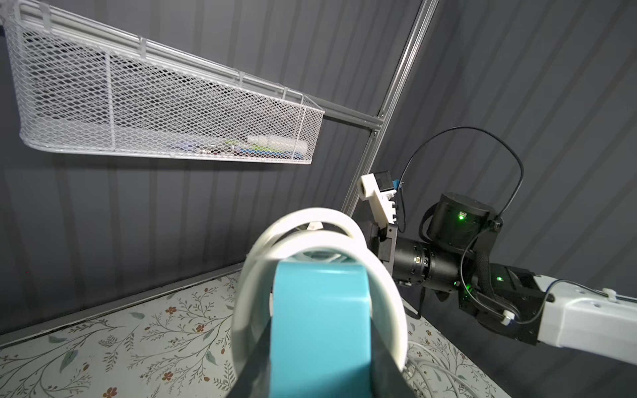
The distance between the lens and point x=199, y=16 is 34.9 centimeters.
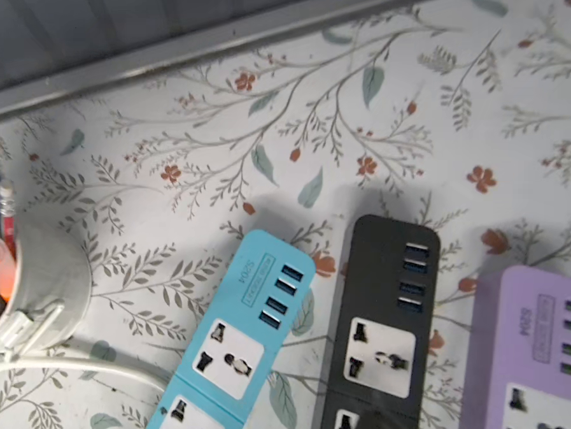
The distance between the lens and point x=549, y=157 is 34.8 centimeters.
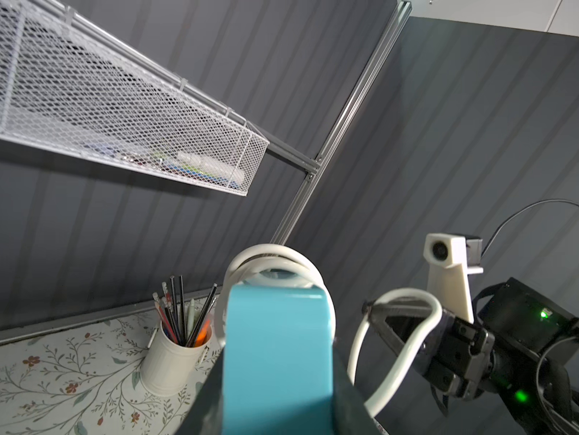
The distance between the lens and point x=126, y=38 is 31.8 centimeters.
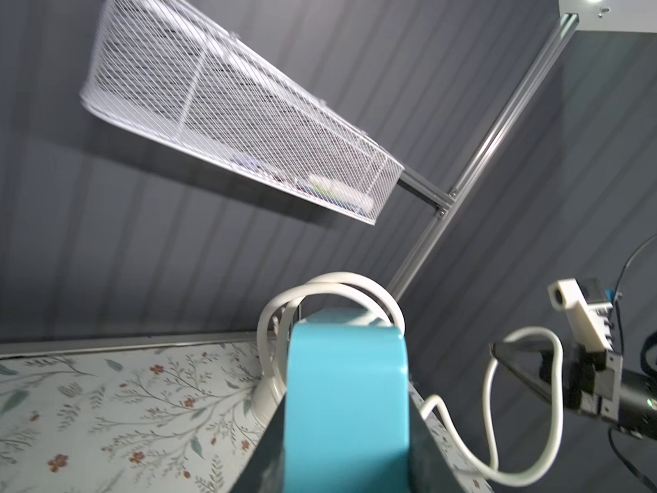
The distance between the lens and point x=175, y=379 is 46.1 centimeters.
